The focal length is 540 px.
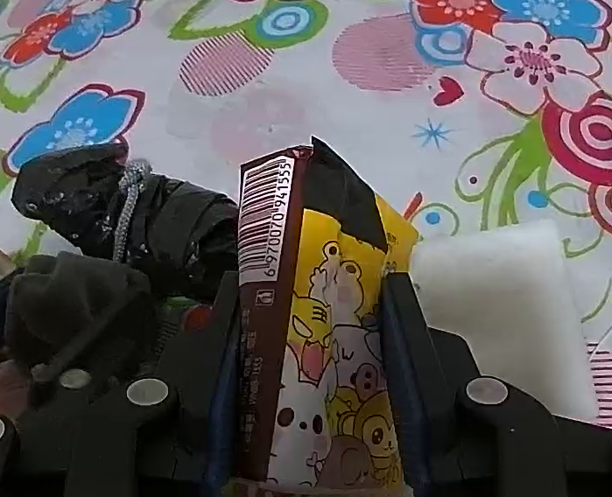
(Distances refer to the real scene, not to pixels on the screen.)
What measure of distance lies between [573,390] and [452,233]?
7.9cm

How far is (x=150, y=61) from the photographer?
0.962ft

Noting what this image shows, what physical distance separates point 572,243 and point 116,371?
0.158 meters

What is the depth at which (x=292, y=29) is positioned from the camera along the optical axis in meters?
0.285

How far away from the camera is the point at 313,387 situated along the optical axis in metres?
0.101

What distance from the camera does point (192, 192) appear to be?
197mm

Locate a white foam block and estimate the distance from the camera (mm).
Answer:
(495, 297), 154 mm

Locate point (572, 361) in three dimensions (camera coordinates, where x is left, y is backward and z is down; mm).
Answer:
(-75, -140, 35)

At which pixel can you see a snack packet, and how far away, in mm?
(320,324), 105 mm

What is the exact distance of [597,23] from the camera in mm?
244

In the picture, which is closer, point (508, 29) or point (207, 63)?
point (508, 29)

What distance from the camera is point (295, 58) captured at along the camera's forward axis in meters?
0.269

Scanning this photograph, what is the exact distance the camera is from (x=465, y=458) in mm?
74

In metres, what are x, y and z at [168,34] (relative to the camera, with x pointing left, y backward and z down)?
(0.086, -0.308, -0.130)

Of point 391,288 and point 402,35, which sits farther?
point 402,35

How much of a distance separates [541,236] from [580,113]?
86 mm

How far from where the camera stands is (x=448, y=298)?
0.514 ft

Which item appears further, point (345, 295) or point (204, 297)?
point (204, 297)

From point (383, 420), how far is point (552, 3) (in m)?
0.256
